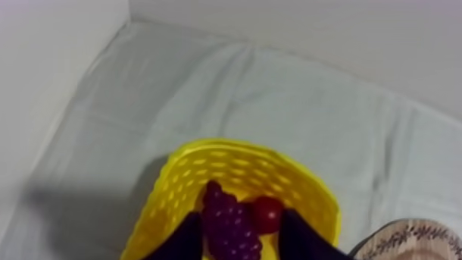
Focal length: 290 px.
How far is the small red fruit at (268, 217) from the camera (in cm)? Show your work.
Actual span ≈ 4.6 cm
Opposite edges: (264, 195), (271, 233)
Span in the image = √((271 - 264)² + (233 - 195)²) = 39 px
Distance from the camera = focal length × actual span / span in the image = 290 × 4.6 / 39 = 34.2 cm
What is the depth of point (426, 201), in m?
0.40
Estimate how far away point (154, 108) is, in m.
0.43
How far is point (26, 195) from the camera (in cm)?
34.5
